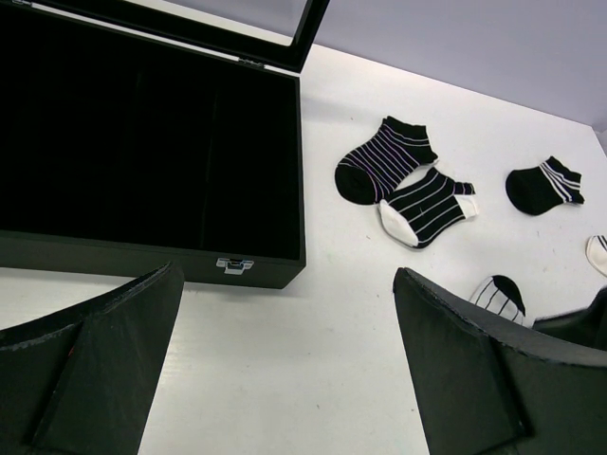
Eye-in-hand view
Comparing how far the spot at pixel [205, 349] and the spot at pixel [358, 321] are from the camera, the nearer is the spot at pixel [205, 349].
The real-world distance between the spot at pixel [117, 266] and the spot at pixel [362, 294] is approximately 26 centimeters.
The estimated distance from the spot at pixel [355, 303] to the spot at pixel [509, 420] is 36 centimeters.
In camera coordinates, the spot at pixel [509, 420] has a depth of 7 centimeters.
Judging by eye, the spot at pixel [117, 266] is 33 centimeters from the camera.
The nearer to the camera, of the spot at pixel [268, 342] and the spot at pixel [362, 294], is the spot at pixel [268, 342].
